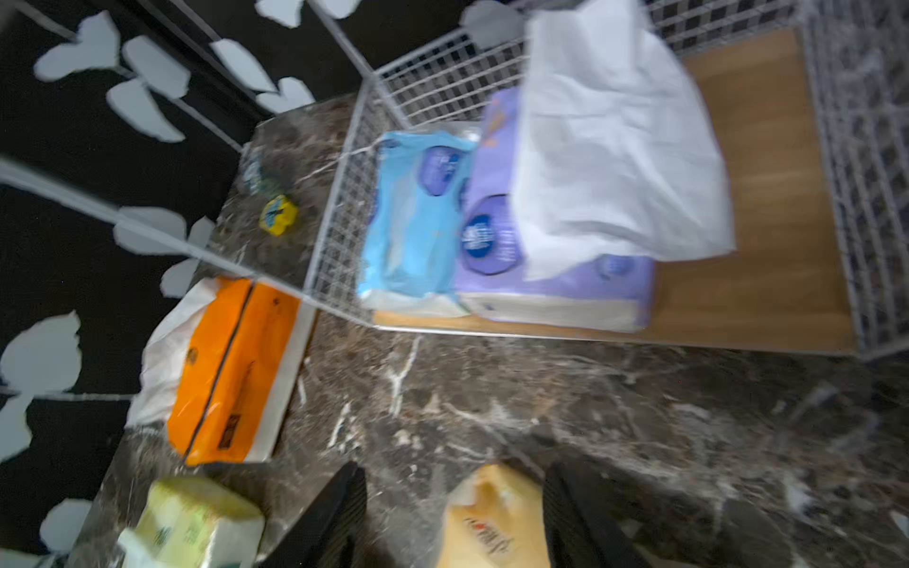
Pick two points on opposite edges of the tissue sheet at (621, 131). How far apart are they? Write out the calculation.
Real size ≈ 8.7 cm
Edges: (517, 145), (709, 121)
Size in the image = √((709 − 517)² + (145 − 121)²) = 193 px
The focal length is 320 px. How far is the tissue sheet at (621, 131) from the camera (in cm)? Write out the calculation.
Distance = focal length × real size / size in the image = 320 × 8.7 / 193 = 14.4 cm
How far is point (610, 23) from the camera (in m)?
0.153
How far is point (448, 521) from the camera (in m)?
0.175
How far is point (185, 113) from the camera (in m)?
0.530
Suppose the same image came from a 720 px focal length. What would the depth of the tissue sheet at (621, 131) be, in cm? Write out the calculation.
Distance = focal length × real size / size in the image = 720 × 8.7 / 193 = 32.5 cm
